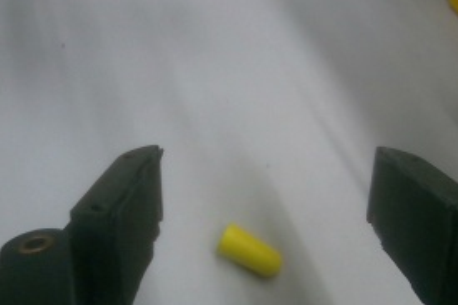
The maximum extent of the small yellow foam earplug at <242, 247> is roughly 1 inch.
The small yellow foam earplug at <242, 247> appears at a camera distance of 5 inches.
